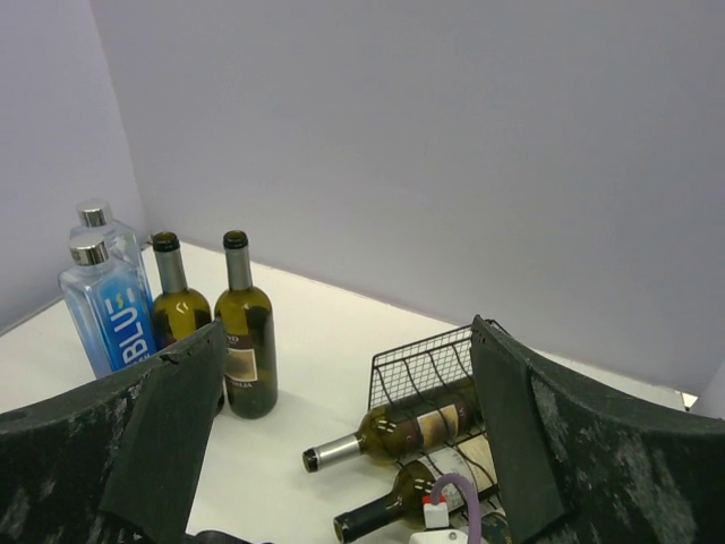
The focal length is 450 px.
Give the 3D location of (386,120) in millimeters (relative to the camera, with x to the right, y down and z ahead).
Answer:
(34, -248, 715)

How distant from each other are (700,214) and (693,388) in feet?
1.051

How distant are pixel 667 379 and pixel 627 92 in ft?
1.604

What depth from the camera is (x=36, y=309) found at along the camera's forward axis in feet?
2.828

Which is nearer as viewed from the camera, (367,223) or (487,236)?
(487,236)

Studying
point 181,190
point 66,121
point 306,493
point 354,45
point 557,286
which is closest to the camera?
point 306,493

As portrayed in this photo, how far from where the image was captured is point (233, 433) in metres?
0.628

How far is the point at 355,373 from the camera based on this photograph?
29.09 inches

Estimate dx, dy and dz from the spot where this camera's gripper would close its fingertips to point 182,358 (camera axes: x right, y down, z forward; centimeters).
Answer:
(-4.1, 0.2, -3.4)

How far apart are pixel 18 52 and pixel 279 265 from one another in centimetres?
57.4

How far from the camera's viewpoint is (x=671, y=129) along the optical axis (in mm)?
573

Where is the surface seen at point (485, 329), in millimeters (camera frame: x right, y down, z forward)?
(35, 16, 132)

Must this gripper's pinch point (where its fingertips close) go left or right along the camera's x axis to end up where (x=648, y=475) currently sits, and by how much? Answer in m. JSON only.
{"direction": "right", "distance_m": 0.041}

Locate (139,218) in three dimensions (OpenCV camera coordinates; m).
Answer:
(-0.538, -0.134, 1.052)

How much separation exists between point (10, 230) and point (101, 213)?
42.7cm

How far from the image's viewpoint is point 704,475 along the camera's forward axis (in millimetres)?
49

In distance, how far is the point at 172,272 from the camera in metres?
0.511

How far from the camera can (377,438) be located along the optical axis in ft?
1.857

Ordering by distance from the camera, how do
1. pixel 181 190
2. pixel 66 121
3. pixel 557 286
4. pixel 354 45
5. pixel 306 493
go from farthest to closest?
pixel 181 190 → pixel 66 121 → pixel 557 286 → pixel 354 45 → pixel 306 493

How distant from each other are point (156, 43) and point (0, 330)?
0.601m

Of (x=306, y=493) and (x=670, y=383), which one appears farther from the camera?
(x=670, y=383)

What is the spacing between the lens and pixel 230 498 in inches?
21.72

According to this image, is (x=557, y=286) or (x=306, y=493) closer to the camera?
(x=306, y=493)

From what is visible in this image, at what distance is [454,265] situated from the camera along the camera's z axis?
0.805 meters

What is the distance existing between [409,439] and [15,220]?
780mm

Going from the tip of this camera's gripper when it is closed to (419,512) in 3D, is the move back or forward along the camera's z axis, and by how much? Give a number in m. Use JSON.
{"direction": "forward", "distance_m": 0.344}

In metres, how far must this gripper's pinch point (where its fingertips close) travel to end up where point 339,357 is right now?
0.631
